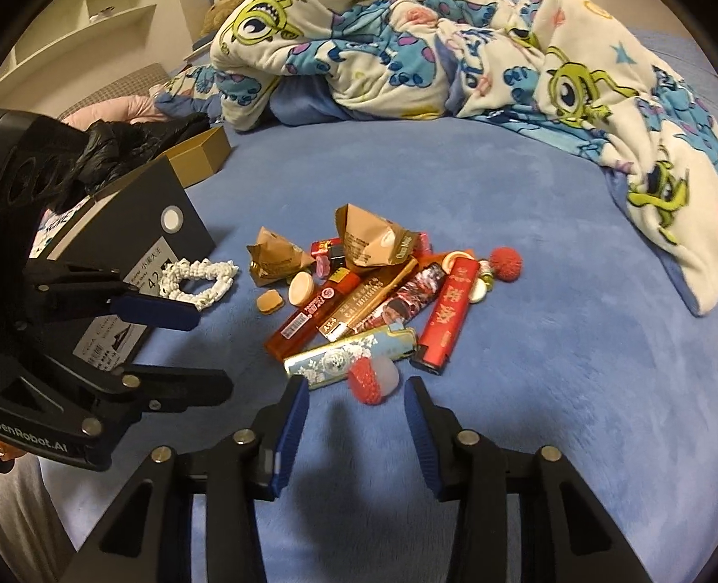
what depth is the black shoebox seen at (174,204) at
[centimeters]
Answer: 22.6
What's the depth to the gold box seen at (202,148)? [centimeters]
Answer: 46.3
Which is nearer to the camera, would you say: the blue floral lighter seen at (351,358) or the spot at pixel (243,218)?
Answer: blue floral lighter seen at (351,358)
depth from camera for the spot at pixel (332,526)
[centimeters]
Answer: 10.3
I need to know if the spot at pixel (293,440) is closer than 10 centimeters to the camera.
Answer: Yep
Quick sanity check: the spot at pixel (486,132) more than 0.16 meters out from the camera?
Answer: Yep
